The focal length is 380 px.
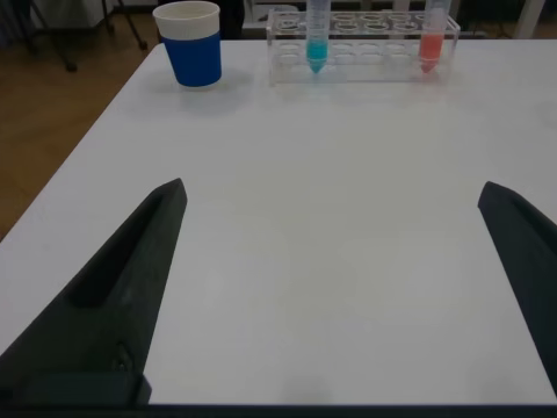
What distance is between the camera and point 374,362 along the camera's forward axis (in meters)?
0.226

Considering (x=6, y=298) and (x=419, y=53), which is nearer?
(x=6, y=298)

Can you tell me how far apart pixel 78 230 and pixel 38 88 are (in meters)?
2.316

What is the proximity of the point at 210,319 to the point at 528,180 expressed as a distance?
312mm

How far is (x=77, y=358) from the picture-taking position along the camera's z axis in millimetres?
78

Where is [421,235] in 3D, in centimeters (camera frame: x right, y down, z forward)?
(11.7, 2.1, 29.6)

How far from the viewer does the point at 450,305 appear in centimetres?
25.0

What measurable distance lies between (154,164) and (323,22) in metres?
0.260

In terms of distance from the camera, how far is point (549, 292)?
0.088 metres

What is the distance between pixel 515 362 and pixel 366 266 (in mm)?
112

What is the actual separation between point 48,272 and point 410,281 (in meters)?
0.269

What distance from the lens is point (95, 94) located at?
6.895 feet

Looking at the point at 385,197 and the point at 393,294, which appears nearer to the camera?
the point at 393,294

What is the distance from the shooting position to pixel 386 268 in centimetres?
27.6

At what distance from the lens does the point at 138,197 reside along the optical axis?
0.348 m

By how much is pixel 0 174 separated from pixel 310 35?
164.3 cm

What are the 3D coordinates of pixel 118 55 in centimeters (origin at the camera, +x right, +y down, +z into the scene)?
(-104.4, -101.2, 252.2)

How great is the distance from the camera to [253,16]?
204.1 cm

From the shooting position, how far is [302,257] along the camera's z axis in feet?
0.943

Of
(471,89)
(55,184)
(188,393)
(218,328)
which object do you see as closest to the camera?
(188,393)

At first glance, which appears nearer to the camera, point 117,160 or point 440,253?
point 440,253

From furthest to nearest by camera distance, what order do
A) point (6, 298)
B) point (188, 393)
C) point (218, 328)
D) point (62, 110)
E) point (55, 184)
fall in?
point (62, 110)
point (55, 184)
point (6, 298)
point (218, 328)
point (188, 393)

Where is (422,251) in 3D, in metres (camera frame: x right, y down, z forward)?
(0.113, 0.033, 0.285)
